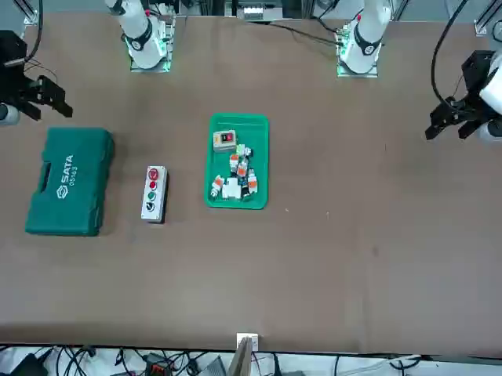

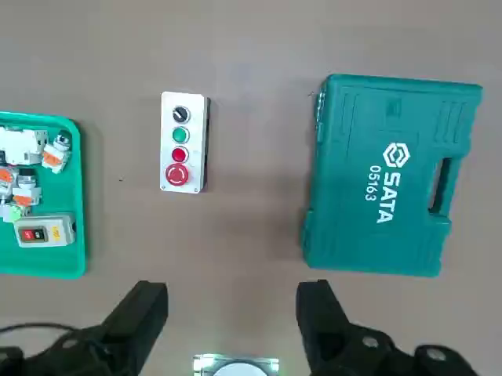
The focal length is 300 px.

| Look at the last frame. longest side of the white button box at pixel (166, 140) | 6.6 inches |
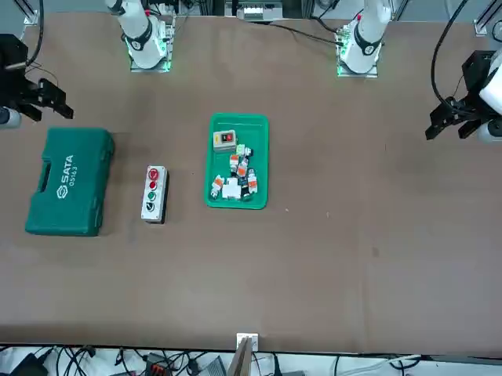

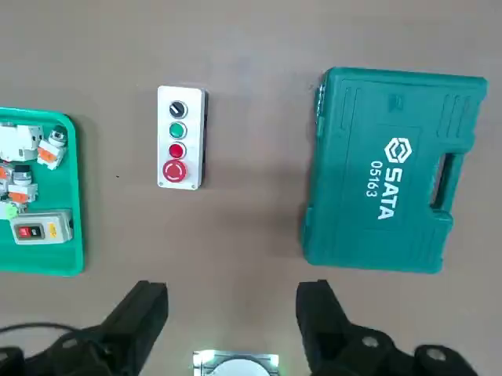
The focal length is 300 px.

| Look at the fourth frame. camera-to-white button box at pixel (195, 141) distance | 19.9 inches |
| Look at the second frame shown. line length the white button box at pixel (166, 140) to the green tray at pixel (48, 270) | 16.2 inches |
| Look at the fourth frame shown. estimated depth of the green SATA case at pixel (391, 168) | 19.9 inches |
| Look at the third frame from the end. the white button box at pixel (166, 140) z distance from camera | 20.3 inches |
